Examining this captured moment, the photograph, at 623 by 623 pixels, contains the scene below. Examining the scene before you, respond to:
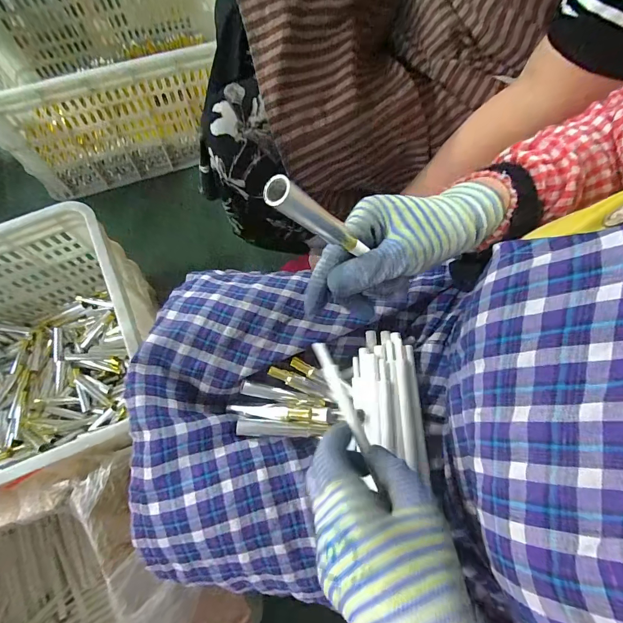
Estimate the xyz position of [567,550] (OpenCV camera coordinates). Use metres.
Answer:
(0.118, 0.111, 0.173)

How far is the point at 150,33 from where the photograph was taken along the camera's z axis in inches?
33.28

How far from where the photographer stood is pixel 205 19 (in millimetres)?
870

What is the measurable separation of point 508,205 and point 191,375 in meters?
0.304

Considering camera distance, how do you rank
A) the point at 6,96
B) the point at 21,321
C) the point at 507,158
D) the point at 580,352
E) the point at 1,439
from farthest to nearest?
1. the point at 21,321
2. the point at 1,439
3. the point at 6,96
4. the point at 507,158
5. the point at 580,352

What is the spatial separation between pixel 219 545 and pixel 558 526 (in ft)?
0.799

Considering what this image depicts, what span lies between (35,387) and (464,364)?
761 millimetres

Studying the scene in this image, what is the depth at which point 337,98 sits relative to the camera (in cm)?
43.0

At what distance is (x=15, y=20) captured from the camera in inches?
28.03

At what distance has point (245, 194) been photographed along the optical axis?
0.478m

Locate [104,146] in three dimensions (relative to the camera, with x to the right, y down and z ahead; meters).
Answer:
(-0.452, -0.356, 0.733)

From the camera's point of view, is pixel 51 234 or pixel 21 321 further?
pixel 21 321

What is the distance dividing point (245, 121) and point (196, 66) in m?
0.371

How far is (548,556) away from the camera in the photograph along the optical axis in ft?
0.584

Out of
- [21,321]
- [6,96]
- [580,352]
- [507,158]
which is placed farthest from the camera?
[21,321]

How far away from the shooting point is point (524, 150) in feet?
0.991

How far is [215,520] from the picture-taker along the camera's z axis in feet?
0.953

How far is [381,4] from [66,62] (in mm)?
804

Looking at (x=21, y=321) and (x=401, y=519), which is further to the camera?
(x=21, y=321)

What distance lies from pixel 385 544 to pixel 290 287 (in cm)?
23.5

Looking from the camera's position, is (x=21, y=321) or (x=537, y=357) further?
(x=21, y=321)

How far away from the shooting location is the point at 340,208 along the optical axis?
0.514 meters

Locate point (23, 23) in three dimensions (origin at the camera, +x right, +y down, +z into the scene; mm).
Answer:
(-627, -625, 722)
